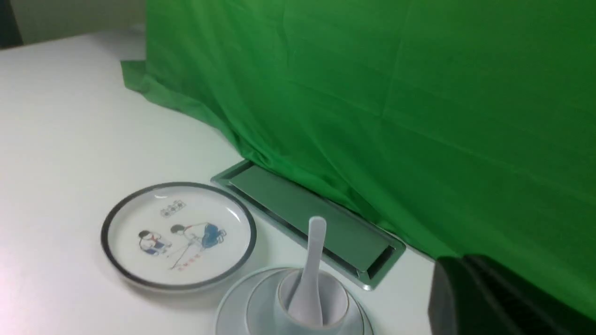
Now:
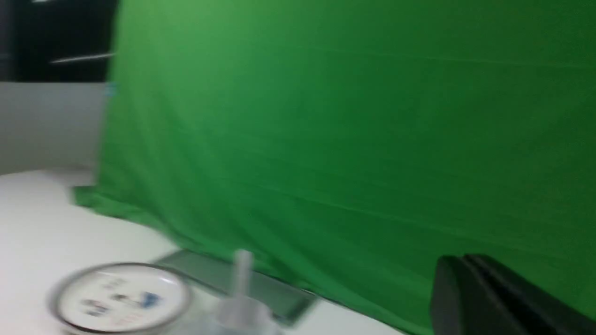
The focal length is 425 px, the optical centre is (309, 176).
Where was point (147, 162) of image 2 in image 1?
[204, 46]
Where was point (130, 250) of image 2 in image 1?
[188, 159]
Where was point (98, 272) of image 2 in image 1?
[153, 194]
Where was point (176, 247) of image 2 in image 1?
[240, 157]
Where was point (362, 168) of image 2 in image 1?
[491, 97]
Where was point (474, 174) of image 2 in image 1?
out of view
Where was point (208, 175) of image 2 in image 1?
[277, 74]
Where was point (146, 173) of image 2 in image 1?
[204, 60]
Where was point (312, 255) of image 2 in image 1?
[400, 191]
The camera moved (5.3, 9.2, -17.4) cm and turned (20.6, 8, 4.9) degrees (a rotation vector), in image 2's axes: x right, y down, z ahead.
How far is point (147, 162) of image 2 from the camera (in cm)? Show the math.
Same point in image 1: (204, 46)
Lens distortion: small
Corrected for the turn = (204, 46) rotated by (-20.6, -8, -4.9) degrees = (139, 212)
Disparity in y = 212 − 162 = 50 px
Pixels from centre = 212 − 176 = 36 px
Depth = (focal length × move down − pixels from centre × move ahead) / disparity = (425 × 9.2 − 36 × (-17.4)) / 50 = (3910 − (-626.4)) / 50 = 4536.4 / 50 = 90.7 cm
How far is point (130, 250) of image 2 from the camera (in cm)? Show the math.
Same point in image 1: (188, 159)
Lens distortion: small
Corrected for the turn = (188, 159) rotated by (-20.6, -8, -4.9) degrees = (117, 335)
Disparity in y = 335 − 250 = 85 px
Pixels from centre = 335 − 176 = 159 px
Depth = (focal length × move down − pixels from centre × move ahead) / disparity = (425 × 9.2 − 159 × (-17.4)) / 85 = (3910 − (-2766.6)) / 85 = 6676.6 / 85 = 78.5 cm
